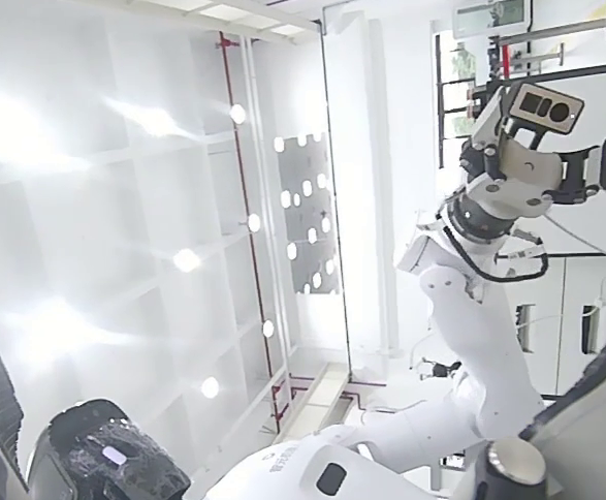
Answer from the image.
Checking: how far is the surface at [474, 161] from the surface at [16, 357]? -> 12.2 feet.
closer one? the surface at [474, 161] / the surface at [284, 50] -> The surface at [474, 161].
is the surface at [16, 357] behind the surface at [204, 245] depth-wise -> No.
